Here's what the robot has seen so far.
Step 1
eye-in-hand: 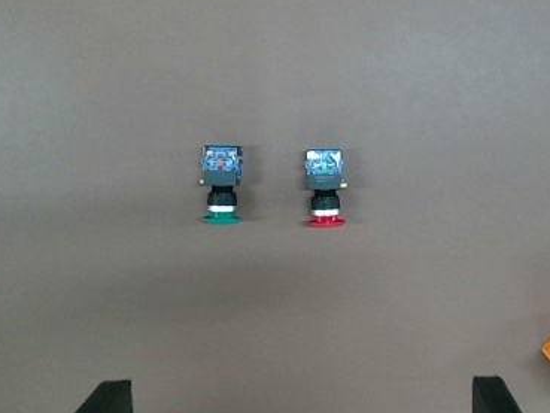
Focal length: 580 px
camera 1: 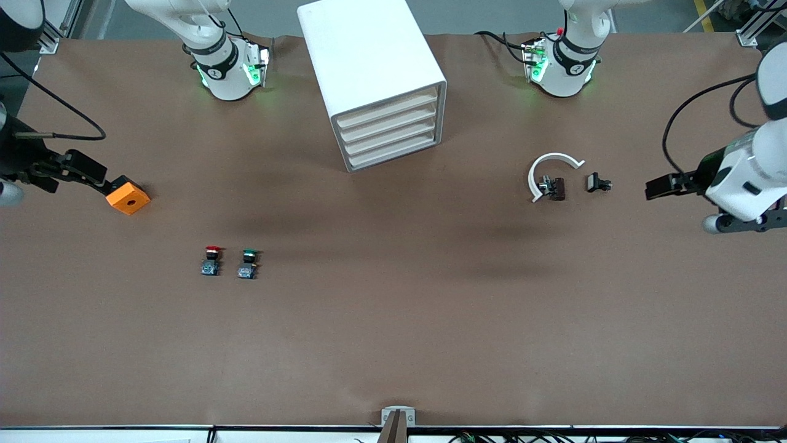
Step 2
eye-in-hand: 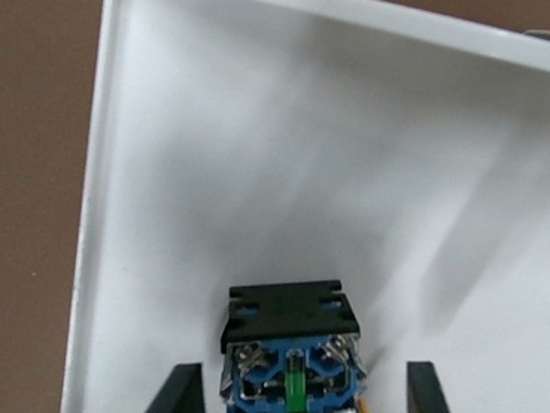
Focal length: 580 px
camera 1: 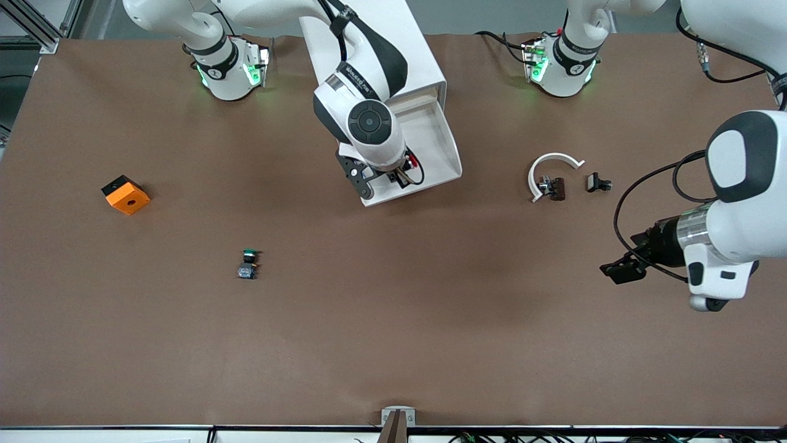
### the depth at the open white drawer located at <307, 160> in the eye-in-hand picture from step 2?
That's 6.3 inches.

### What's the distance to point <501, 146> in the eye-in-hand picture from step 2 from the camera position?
Maybe 6.3 inches.

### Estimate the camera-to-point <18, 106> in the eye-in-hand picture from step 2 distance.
It's about 11.4 inches away.

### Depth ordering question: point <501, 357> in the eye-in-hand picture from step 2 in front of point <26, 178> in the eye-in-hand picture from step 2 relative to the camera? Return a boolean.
True

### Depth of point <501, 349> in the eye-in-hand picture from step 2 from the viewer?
Approximately 7.3 inches.

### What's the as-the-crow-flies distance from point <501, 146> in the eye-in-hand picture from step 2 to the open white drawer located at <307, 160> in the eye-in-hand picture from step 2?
Straight line: 2.2 inches.

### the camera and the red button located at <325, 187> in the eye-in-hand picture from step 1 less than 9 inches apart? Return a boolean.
False

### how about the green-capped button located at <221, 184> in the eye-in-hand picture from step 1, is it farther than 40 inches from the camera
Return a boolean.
False

